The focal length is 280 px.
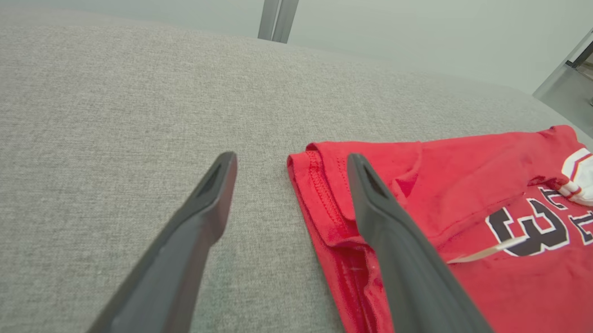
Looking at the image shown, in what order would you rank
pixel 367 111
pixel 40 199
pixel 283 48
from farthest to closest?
pixel 283 48, pixel 367 111, pixel 40 199

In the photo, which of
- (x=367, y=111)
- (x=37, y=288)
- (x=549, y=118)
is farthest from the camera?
(x=549, y=118)

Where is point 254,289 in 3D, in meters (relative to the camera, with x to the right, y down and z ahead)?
(-0.021, 0.060, 0.136)

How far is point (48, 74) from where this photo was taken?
0.185 metres

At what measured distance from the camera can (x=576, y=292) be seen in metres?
0.188

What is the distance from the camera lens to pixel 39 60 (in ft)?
0.638

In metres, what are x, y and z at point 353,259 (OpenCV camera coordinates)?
(0.031, 0.050, 0.153)

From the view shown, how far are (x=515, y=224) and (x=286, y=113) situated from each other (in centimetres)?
19.8

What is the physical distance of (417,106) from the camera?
0.311 metres

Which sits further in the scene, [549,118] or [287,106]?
[549,118]

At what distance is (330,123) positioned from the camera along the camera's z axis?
0.237 metres

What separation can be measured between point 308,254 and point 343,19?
64.9 cm

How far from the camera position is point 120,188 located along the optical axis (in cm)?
14.6

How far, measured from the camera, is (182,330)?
0.065m

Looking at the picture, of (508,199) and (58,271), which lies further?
(508,199)

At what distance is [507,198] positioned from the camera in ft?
0.714

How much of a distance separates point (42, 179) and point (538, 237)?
1.083 feet

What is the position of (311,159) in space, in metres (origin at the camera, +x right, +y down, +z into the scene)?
(0.010, -0.005, 0.184)

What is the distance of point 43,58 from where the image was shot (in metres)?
0.197

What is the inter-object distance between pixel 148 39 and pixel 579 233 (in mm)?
427

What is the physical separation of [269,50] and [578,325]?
35.2 cm

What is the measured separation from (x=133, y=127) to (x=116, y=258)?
8.9cm

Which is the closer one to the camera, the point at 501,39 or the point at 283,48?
the point at 283,48
